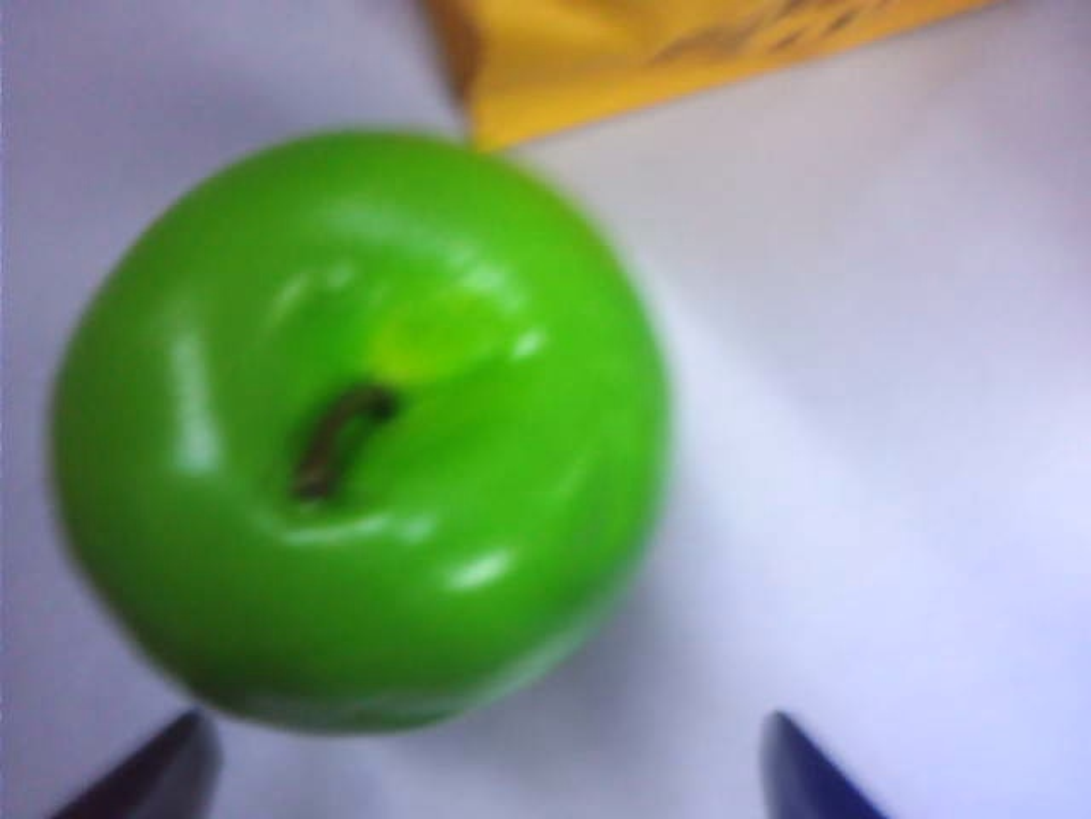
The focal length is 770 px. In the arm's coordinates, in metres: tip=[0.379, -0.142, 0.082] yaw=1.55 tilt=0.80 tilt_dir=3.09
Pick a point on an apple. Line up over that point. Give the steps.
Apple: pixel (360, 429)
Going straight down, the gripper lands at: (484, 721)
Error right in the image ≈ -0.016 m
Error up in the image ≈ 0.033 m
Image right, in the arm's axes = (cos(yaw), sin(yaw)) = (cos(1.55), sin(1.55)) = (0.021, 1.000)
Image up, in the arm's axes = (-sin(yaw), cos(yaw)) = (-1.000, 0.021)
Move = error right * image right + error up * image up = -0.016 * (0.021, 1.000) + 0.033 * (-1.000, 0.021) = (-0.033, -0.015) m
Target = tip + move = (0.379, -0.142) + (-0.033, -0.015) = (0.346, -0.157) m
Length of the move = sqrt((-0.033)^2 + (-0.015)^2) = 0.036 m
Lined up before moving (within 0.02 m)? 0.036 >= 0.02, so no
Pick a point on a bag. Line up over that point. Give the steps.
Bag: pixel (682, 52)
Going straight down, the gripper lands at: (484, 721)
Error right in the image ≈ 0.031 m
Error up in the image ≈ 0.122 m
Image right, in the arm's axes = (cos(yaw), sin(yaw)) = (cos(1.55), sin(1.55)) = (0.021, 1.000)
Image up, in the arm's axes = (-sin(yaw), cos(yaw)) = (-1.000, 0.021)
Move = error right * image right + error up * image up = 0.031 * (0.021, 1.000) + 0.122 * (-1.000, 0.021) = (-0.121, 0.034) m
Target = tip + move = (0.379, -0.142) + (-0.121, 0.034) = (0.258, -0.108) m
Length of the move = sqrt((-0.121)^2 + 0.034^2) = 0.126 m
Lined up before moving (within 0.02 m)? 0.126 >= 0.02, so no
